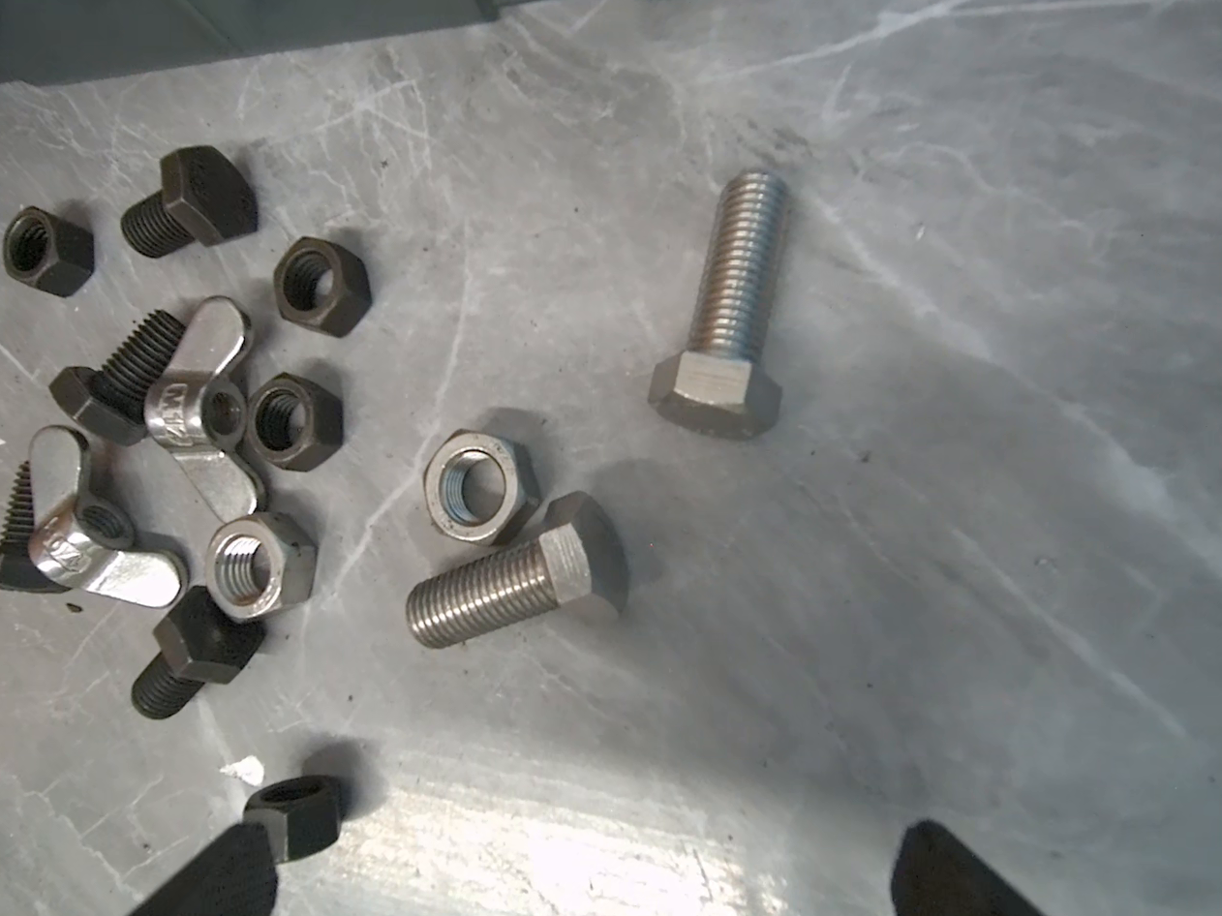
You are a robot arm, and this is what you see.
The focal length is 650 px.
the black hex nut @ <45, 242> camera depth ... 20 cm
the long silver screw @ <716, 395> camera depth ... 13 cm
the black hex nut @ <45, 242> est. width ... 3 cm
